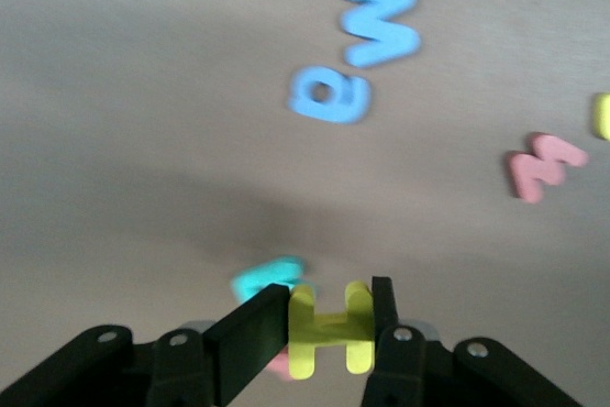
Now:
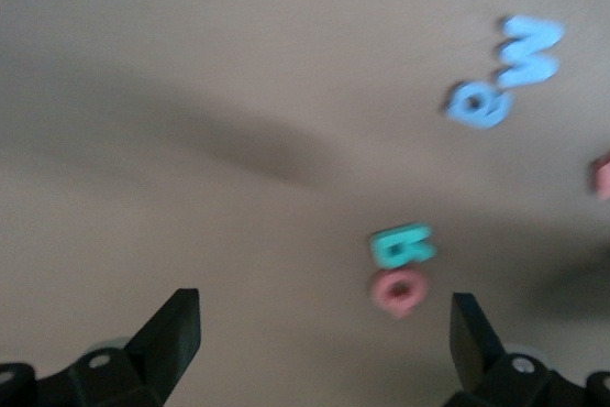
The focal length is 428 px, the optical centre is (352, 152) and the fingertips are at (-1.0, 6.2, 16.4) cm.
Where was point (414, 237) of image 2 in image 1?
[282, 276]
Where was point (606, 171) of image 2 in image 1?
[525, 165]
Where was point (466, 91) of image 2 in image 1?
[311, 78]
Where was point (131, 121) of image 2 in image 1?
out of view
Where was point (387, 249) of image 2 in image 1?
[248, 290]
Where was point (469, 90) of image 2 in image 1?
[314, 76]
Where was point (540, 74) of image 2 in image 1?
[402, 45]
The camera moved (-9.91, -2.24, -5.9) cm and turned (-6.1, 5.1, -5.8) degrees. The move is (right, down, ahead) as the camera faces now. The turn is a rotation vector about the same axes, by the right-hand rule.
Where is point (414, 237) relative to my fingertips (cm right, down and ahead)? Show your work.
Match in image 1: (282, 276)
Lens distortion: small
Corrected for the turn = (282, 276) rotated by (6.1, -5.1, 5.8) degrees = (234, 220)
Disparity in x = 234 - 414 = -180 px
Pixels from centre = 234 - 352 = -118 px
Depth = (focal length · move right - pixels from centre · move ahead) / disparity = (428 · (-9.91) - (-118) · (-5.9)) / (-180) = (-4241.48 - 696.2) / (-180) = -4937.68 / (-180) = 27.4 cm
Right of the camera = (x - centre x) · depth / focal length = (414 - 352) · 27.4 / 428 = 4.0 cm
Down from the camera = (y - centre y) · depth / focal length = (237 - 152) · 27.4 / 428 = 5.4 cm
From the fingertips = (right, down, depth) - fingertips = (4.0, 5.4, 27.4) - (-1.0, 6.2, 16.4) = (5.0, -0.8, 11.0) cm
If I closed now, would that point be between the fingertips? no
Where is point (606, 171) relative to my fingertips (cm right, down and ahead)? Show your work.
Match in image 1: (525, 165)
Lens distortion: small
Corrected for the turn = (525, 165) rotated by (6.1, -5.1, 5.8) degrees = (482, 135)
Disparity in x = 482 - 606 = -124 px
Pixels from centre = 482 - 352 = 130 px
Depth = (focal length · move right - pixels from centre · move ahead) / disparity = (428 · (-9.91) - 130 · (-5.9)) / (-124) = (-4241.48 - (-767)) / (-124) = -3474.48 / (-124) = 28.0 cm
Right of the camera ≈ 16.8 cm
Down from the camera ≈ 1.3 cm
From the fingertips = (right, down, depth) - fingertips = (16.8, 1.3, 28.0) - (-1.0, 6.2, 16.4) = (17.8, -4.9, 11.6) cm
If I closed now, would that point be between the fingertips? no
